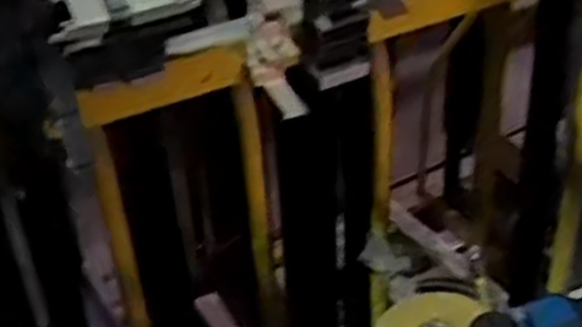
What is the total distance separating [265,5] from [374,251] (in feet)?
1.15

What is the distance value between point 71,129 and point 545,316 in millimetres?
395

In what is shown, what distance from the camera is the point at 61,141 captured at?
28.05 inches

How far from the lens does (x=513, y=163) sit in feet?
7.30

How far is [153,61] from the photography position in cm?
73.8

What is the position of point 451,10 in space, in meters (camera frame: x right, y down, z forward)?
(0.147, -0.140, 0.870)

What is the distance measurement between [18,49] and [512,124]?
161.5 centimetres

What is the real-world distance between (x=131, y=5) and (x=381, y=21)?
0.23m

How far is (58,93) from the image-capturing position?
686mm

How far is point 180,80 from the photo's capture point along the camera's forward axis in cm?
81.1

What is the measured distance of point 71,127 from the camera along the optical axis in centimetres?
70.8

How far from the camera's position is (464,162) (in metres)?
2.17

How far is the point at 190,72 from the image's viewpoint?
0.81m

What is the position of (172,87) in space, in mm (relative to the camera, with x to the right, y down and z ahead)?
(-102, -65, 811)

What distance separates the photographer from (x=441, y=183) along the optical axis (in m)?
2.12

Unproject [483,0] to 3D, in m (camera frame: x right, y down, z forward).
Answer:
(0.179, -0.151, 0.882)
